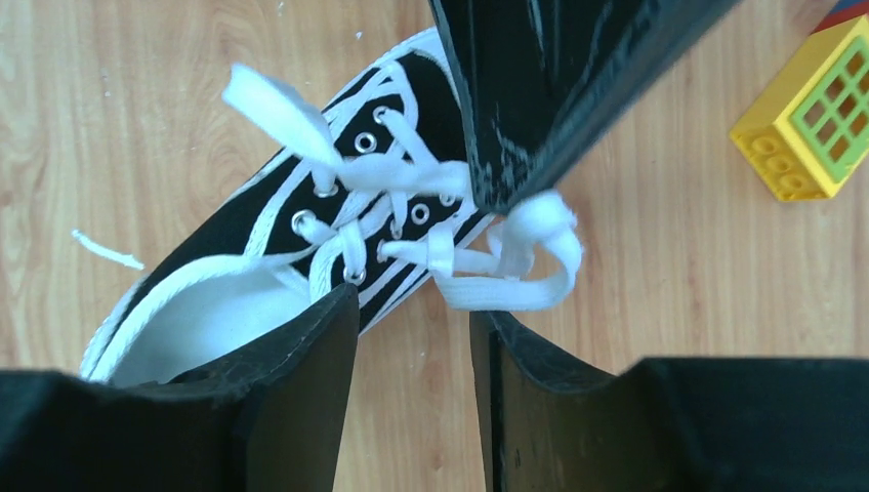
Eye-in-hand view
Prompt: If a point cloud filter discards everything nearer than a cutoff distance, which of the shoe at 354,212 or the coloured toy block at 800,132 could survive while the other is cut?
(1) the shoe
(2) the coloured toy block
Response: 2

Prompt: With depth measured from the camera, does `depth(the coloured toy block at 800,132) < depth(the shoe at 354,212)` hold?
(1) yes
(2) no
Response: 2

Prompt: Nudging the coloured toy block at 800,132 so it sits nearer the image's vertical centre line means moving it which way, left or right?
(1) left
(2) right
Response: 1

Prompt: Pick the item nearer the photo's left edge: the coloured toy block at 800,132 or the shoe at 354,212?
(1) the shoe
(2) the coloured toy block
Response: 1

